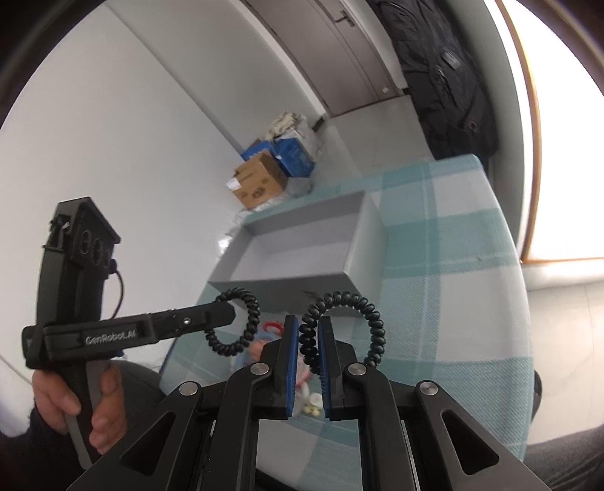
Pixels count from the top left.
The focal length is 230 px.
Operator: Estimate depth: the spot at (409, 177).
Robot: 28.3 cm
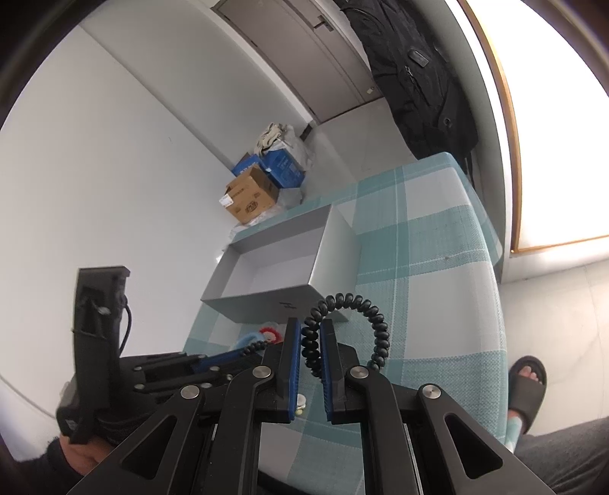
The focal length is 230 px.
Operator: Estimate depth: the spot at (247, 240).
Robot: 31.4 cm
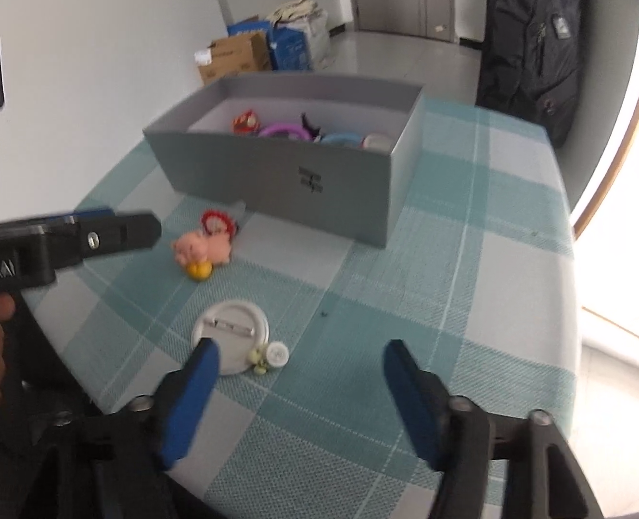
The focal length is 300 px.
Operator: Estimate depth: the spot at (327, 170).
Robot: 13.9 cm
